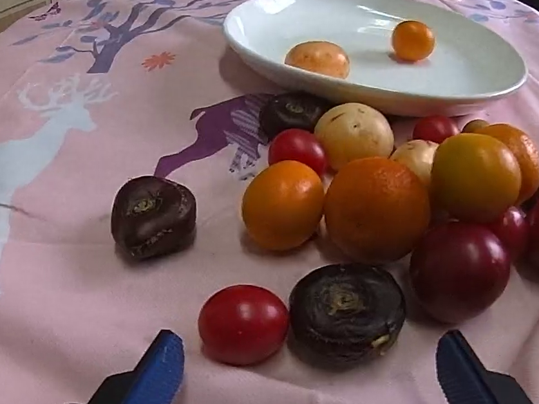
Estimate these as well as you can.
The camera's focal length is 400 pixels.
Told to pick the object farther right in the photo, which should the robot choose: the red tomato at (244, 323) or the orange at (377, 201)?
The orange.
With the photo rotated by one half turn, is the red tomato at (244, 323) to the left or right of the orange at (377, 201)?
Right.
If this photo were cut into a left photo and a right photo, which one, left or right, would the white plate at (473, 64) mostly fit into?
Right.
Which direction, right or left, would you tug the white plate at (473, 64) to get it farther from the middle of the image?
Right.
